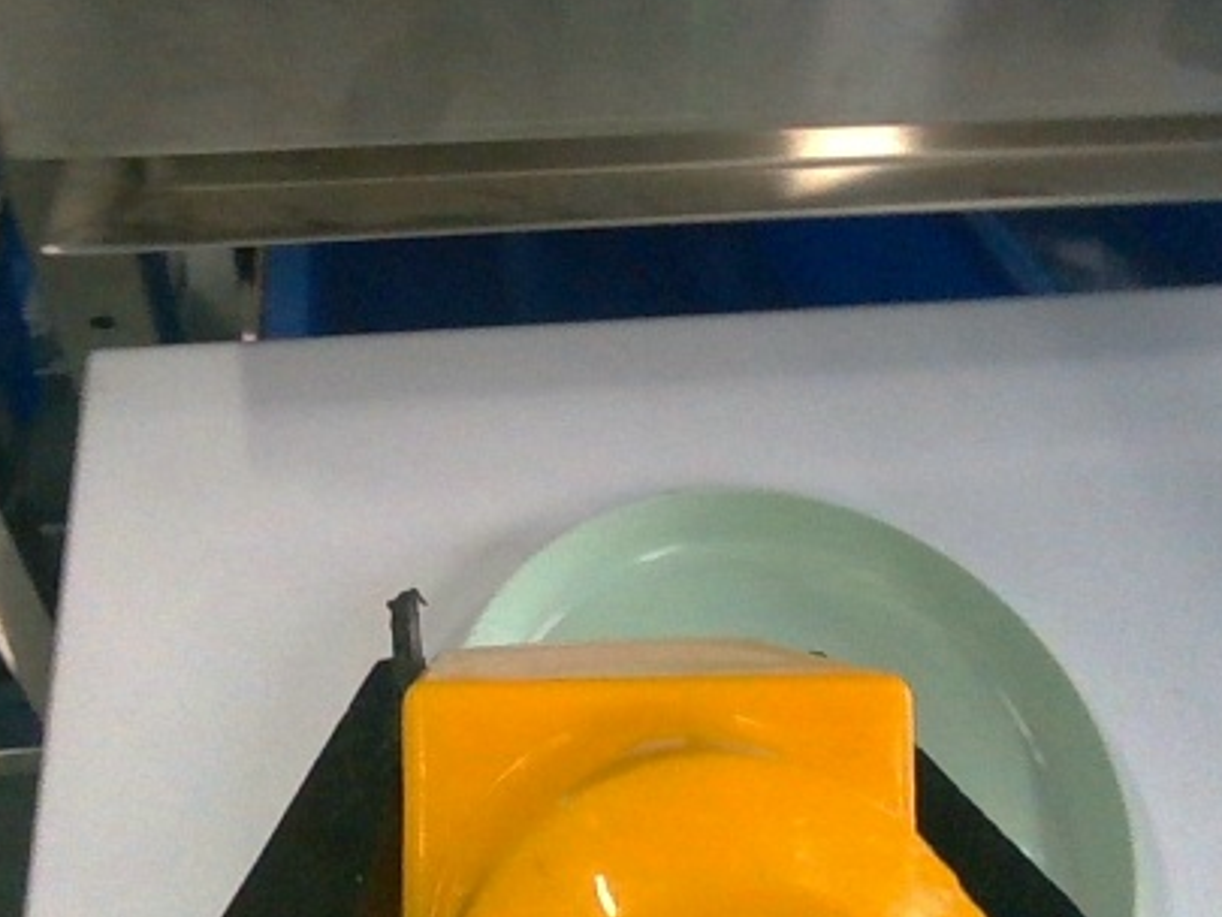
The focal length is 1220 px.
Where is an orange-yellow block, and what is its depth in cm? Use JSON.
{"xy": [683, 915], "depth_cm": 6.0}
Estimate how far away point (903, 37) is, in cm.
32.4
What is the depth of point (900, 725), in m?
0.074
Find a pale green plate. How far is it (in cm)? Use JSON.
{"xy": [689, 562], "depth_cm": 37.3}
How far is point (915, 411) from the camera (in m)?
0.427
